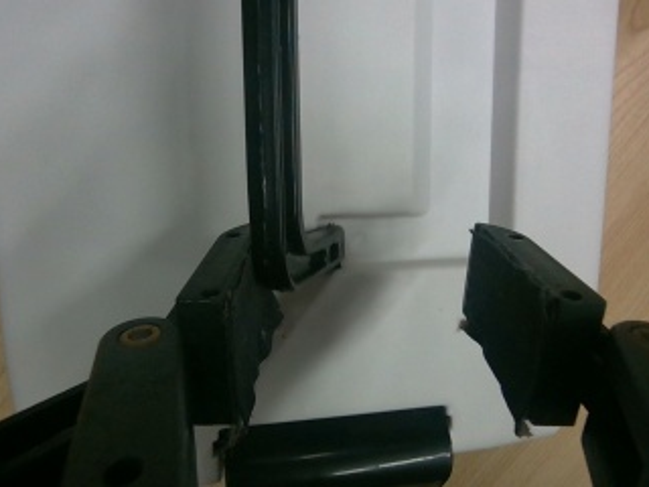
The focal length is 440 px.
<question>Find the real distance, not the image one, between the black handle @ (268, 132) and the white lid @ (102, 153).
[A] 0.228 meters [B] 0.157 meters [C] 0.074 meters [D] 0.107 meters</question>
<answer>[C]</answer>
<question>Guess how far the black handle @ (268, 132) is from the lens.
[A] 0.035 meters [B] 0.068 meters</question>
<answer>[B]</answer>
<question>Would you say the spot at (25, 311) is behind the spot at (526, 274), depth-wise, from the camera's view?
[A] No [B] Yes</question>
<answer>[B]</answer>
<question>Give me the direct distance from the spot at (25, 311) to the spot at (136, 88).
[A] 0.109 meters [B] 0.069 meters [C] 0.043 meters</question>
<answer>[B]</answer>
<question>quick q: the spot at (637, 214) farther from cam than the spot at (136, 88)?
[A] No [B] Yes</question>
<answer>[B]</answer>
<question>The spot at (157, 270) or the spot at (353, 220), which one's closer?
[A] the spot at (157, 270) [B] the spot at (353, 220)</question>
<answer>[A]</answer>
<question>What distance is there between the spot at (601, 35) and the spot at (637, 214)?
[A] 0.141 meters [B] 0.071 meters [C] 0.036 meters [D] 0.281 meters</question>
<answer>[B]</answer>
